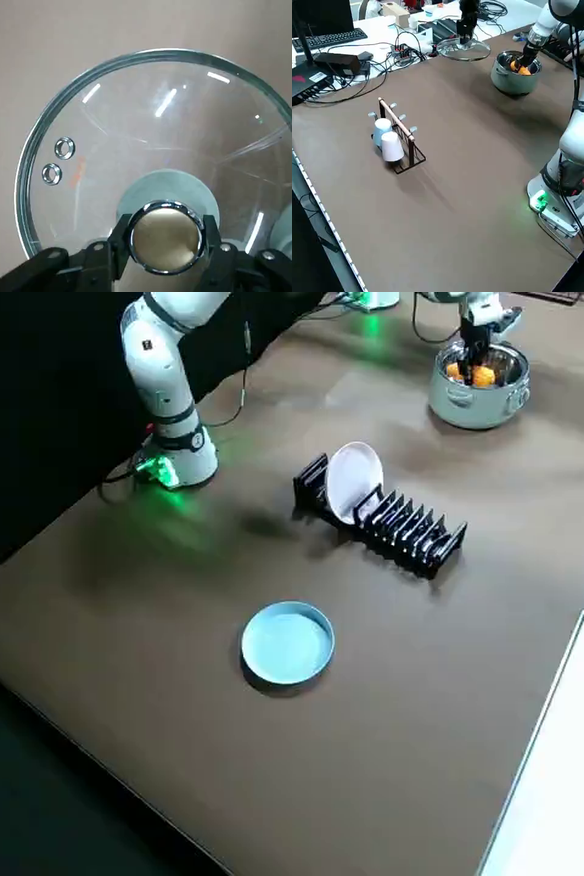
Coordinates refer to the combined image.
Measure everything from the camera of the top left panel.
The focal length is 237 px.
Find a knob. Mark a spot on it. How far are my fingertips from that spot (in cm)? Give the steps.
Where the fingertips would meet: at (169, 225), depth ≈ 15.6 cm
Knob: at (165, 236), depth ≈ 12.1 cm
Forward = object depth - fingertip depth = 12.1 - 15.6 = -3.5 cm
Right of the fingertips ≈ 0.0 cm
Down from the fingertips ≈ -0.6 cm
Total distance = sqrt(forward^2 + right^2 + down^2) = sqrt((-3.5)^2 + 0.0^2 + (-0.6)^2) = 3.6 cm
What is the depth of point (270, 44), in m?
0.402
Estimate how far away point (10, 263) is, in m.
0.502
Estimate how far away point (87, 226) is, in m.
0.219
